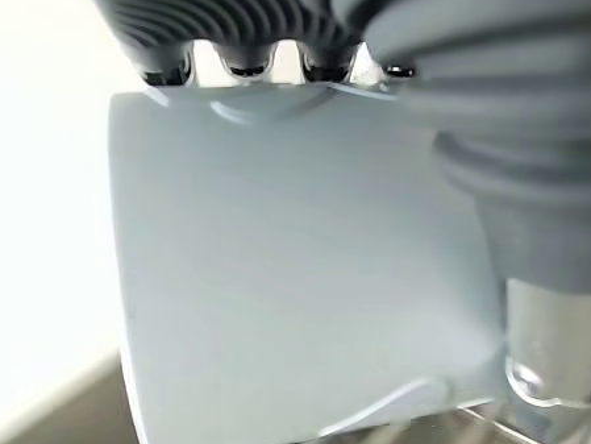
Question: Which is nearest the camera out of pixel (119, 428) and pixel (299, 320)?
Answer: pixel (299, 320)

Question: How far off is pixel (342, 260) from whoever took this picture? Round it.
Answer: around 3 inches

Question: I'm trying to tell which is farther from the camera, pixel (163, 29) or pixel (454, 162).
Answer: pixel (163, 29)

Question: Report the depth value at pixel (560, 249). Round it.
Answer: around 2 inches

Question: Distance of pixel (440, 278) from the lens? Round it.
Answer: around 3 inches

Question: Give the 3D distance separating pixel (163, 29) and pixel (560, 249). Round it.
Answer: around 3 inches

